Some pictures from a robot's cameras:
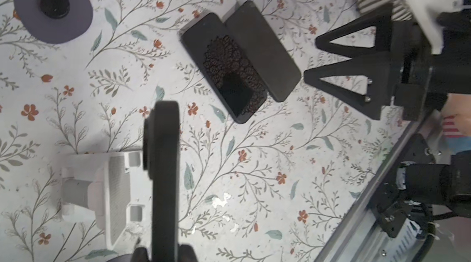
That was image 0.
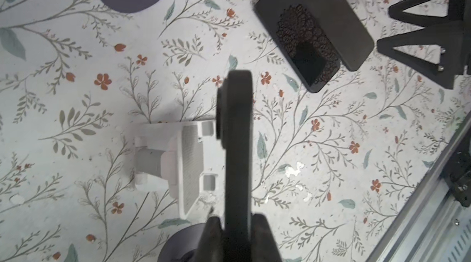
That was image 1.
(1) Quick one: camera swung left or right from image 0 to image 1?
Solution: left
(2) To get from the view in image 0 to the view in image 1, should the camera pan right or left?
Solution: left
